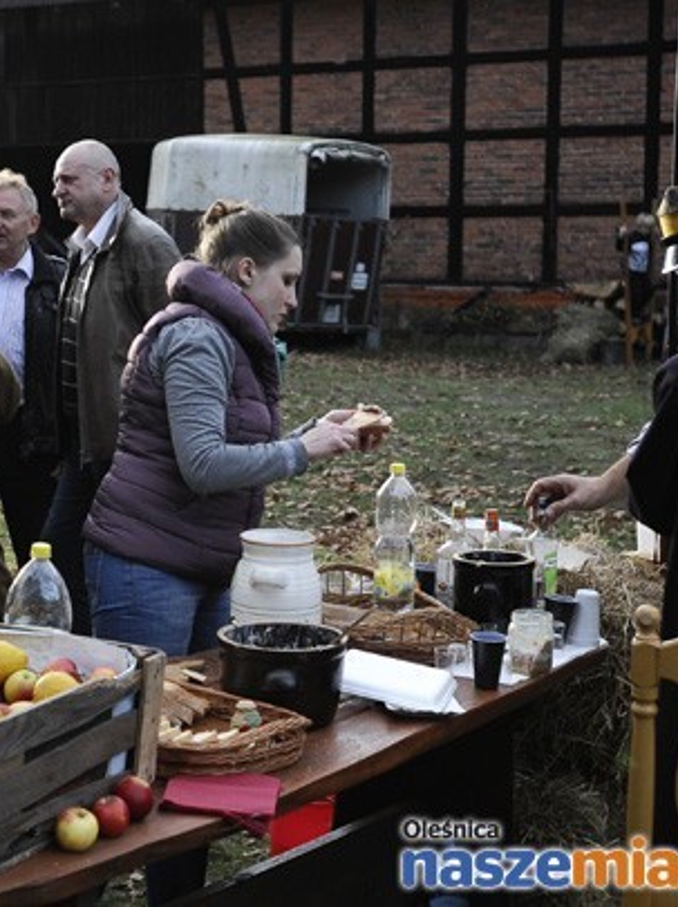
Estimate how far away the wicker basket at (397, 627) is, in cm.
331.8
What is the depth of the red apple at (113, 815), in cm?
228.1
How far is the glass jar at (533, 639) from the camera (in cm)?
324.4
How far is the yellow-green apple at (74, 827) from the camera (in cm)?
221.7
